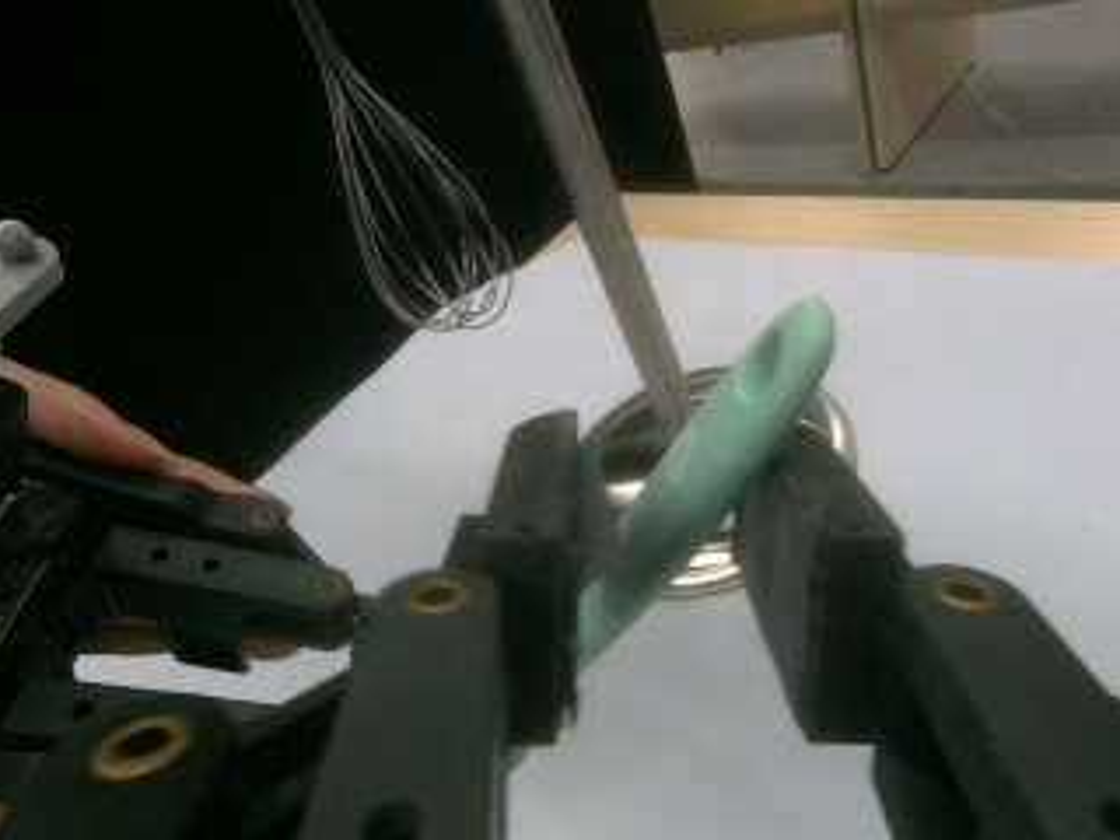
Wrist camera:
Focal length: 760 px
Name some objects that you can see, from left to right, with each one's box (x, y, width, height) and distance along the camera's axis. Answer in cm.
1. metal rod: [497, 0, 196, 438], 26.9 cm
2. metal bowl: [588, 368, 270, 230], 38.6 cm

